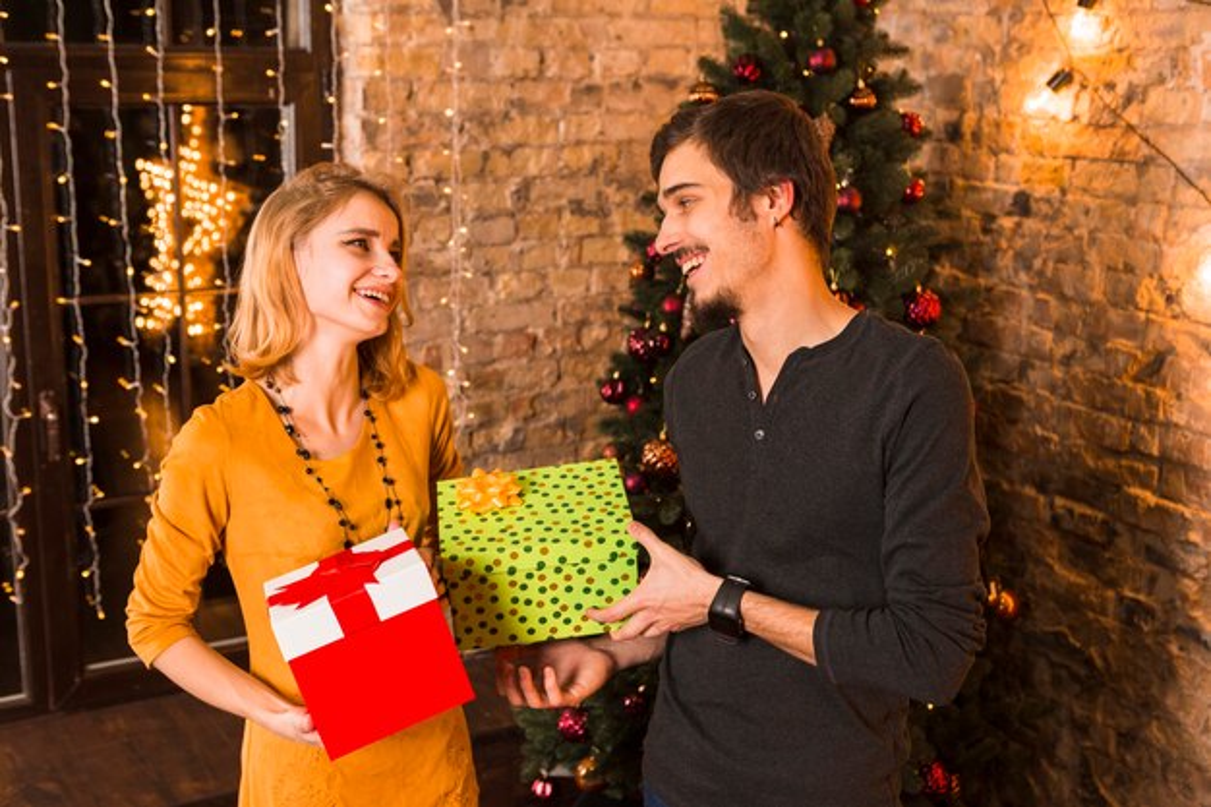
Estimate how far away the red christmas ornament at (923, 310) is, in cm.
359.3
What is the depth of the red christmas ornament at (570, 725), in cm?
376.8
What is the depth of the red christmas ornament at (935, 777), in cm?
363.9
